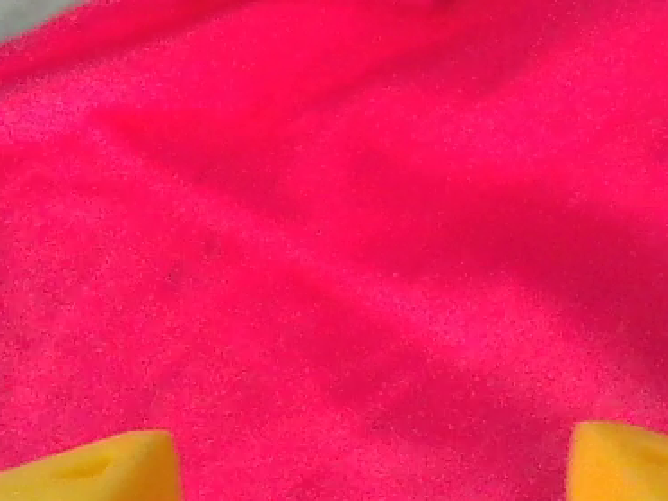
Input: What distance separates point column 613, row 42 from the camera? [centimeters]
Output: 17.5
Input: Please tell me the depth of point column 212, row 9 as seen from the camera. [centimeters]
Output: 24.6
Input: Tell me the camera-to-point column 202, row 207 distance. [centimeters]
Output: 25.5
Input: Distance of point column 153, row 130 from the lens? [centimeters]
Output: 26.5
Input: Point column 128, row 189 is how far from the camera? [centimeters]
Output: 27.6
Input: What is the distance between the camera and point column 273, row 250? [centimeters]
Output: 23.7
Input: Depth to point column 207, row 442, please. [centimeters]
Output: 25.5
